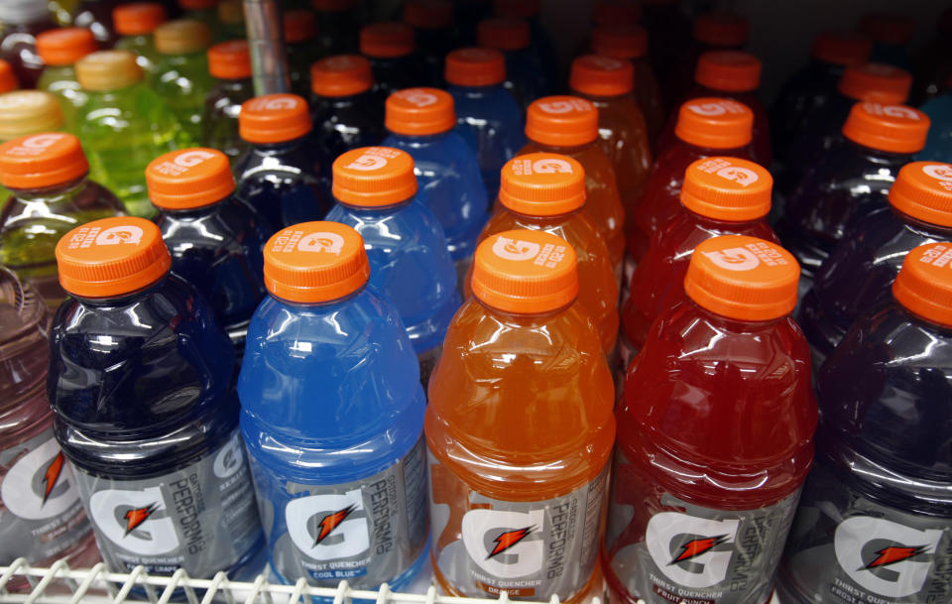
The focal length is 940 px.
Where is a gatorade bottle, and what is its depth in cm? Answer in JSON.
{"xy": [508, 439], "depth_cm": 38.9}
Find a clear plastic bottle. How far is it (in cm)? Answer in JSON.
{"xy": [336, 424], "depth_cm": 40.1}
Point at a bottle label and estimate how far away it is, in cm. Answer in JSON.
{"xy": [178, 515], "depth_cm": 41.0}
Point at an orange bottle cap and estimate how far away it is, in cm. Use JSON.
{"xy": [743, 278], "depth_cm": 35.8}
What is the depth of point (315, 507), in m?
0.405
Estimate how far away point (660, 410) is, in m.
0.390
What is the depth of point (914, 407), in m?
0.364
